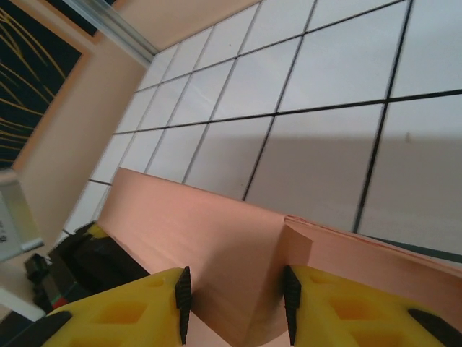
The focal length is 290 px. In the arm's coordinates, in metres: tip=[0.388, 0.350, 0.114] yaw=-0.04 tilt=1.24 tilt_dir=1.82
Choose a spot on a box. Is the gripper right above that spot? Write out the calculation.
Box: pixel (216, 246)
Spot straight below the gripper: (237, 281)
Error right in the picture ~ -0.003 m
Error up in the picture ~ 0.012 m
Picture right, in the arm's axes = (cos(yaw), sin(yaw)) = (cos(-0.04), sin(-0.04)) = (0.999, -0.040)
Picture up, in the arm's axes = (-sin(yaw), cos(yaw)) = (0.040, 0.999)
Move = error right * picture right + error up * picture up = -0.003 * (0.999, -0.040) + 0.012 * (0.040, 0.999) = (-0.003, 0.012) m
New position = tip + move = (0.388, 0.350) + (-0.003, 0.012) = (0.385, 0.362) m
Distance to move = sqrt((-0.003)**2 + 0.012**2) = 0.012 m
Lined up (within 0.02 m)? 0.012 < 0.02, so yes
